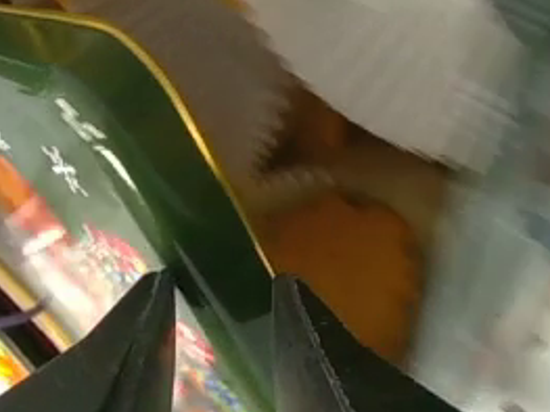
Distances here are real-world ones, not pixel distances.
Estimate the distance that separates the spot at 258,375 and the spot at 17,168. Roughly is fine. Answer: 7 cm
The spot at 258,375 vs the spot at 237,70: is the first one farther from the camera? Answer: No
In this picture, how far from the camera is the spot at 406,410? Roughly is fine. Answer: 9 cm
